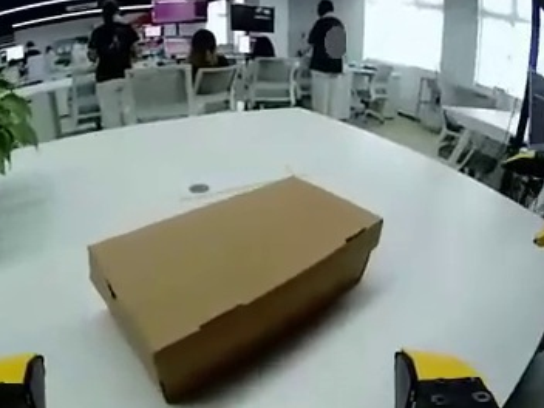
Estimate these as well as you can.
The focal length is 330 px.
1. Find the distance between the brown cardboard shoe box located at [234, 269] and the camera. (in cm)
I'd estimate 28.2 cm.
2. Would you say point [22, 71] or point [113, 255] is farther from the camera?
Point [22, 71] is farther.
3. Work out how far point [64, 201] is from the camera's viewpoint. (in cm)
I'd say 54.9 cm.
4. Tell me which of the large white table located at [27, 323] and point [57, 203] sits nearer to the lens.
The large white table located at [27, 323] is nearer.
